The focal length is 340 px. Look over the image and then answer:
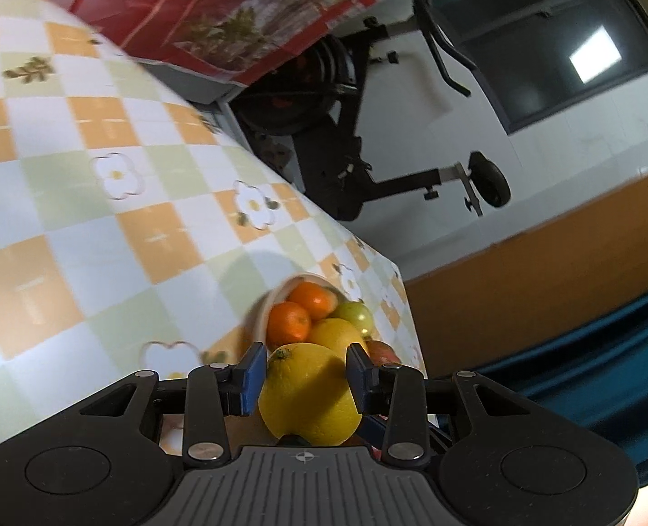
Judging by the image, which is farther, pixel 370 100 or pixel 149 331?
pixel 370 100

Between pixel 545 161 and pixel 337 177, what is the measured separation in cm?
90.1

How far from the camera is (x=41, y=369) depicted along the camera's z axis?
0.12m

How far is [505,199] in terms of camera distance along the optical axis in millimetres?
991

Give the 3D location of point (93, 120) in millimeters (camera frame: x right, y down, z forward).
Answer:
(-171, -110, 196)

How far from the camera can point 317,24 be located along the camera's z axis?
36.18 inches

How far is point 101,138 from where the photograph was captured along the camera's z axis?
0.20 m

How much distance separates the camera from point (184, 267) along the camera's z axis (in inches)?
8.98

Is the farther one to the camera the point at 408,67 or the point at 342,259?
the point at 408,67

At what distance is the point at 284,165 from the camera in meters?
1.45

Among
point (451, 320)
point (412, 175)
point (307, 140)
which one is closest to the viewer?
point (451, 320)

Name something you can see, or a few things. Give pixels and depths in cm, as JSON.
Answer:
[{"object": "yellow lemon", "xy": [307, 395], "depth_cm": 14.3}, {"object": "cream bowl", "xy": [266, 303], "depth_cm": 25.2}, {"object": "exercise bike", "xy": [358, 145], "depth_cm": 102.7}]

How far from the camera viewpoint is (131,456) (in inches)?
2.04

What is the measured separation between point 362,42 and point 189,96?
0.65 metres

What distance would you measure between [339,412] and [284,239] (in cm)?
24.3

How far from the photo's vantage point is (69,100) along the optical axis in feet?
0.58

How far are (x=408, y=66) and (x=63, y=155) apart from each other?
145.9cm

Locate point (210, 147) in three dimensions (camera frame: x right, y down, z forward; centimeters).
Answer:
(-11.3, -11.7, 31.5)
